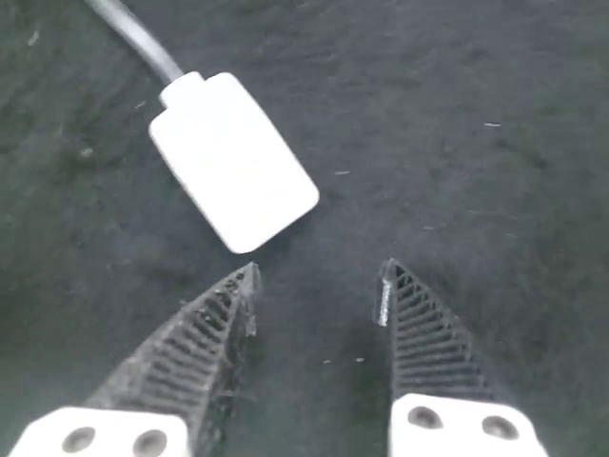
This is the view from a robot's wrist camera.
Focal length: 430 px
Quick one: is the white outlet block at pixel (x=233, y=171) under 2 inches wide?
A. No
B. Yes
B
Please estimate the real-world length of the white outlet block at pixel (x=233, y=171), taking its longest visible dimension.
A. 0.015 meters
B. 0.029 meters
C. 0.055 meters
C
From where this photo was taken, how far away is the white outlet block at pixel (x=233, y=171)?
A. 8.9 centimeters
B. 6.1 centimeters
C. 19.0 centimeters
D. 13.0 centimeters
D
